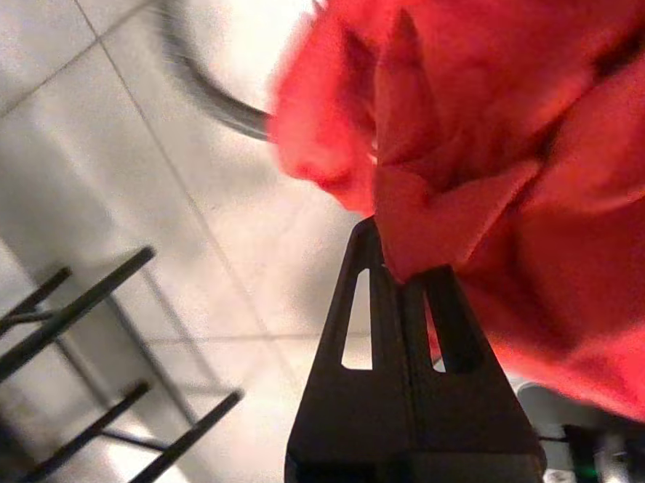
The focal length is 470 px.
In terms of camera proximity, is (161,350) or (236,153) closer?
(236,153)

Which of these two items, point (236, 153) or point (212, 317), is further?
point (212, 317)

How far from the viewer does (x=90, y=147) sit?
0.867m

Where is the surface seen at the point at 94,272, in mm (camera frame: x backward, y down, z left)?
(-1112, 69, 516)

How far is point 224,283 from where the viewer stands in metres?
0.884

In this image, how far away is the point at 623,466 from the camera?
39.6 cm

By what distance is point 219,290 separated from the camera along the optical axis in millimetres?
903

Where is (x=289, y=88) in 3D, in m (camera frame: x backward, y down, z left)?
(-0.202, -0.065, 0.013)

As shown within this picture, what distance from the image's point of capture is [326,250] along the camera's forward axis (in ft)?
2.372

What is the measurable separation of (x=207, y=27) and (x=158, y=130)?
208mm

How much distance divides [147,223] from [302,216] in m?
0.353

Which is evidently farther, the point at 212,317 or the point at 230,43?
the point at 212,317

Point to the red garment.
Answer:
(574, 200)

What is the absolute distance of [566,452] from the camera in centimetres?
41.9

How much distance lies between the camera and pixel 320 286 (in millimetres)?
771

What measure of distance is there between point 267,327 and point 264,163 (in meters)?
0.350

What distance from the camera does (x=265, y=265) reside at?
80.4 cm

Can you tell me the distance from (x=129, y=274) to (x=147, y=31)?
0.480 meters
